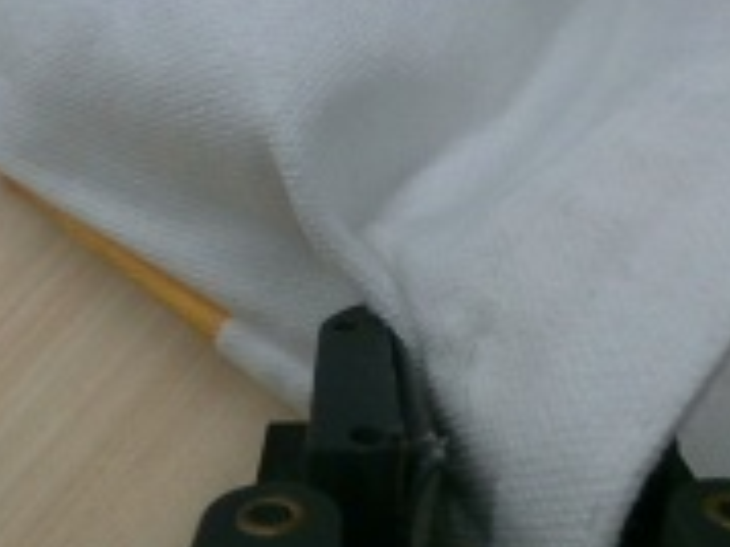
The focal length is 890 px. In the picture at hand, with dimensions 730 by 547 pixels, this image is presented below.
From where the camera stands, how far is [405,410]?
8.7 centimetres

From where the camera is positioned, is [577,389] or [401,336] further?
[401,336]

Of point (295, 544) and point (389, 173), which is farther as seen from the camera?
point (389, 173)

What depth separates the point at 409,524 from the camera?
79 mm

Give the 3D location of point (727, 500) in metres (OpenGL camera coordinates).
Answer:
(0.030, -0.019, -0.071)

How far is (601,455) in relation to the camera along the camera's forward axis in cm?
7.6

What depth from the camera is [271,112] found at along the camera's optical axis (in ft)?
0.417

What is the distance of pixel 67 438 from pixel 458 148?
0.084 metres

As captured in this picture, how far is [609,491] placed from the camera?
0.074 meters

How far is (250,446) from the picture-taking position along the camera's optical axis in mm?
141

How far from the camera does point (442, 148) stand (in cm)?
13.2

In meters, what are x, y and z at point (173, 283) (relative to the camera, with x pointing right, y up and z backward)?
(-0.034, -0.002, -0.156)

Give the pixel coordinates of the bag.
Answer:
(434, 22)

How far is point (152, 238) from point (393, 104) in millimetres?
52

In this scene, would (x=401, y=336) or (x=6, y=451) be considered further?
(x=6, y=451)

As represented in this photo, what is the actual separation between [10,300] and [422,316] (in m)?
0.103

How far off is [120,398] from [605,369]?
99 millimetres

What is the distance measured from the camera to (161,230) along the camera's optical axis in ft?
0.513
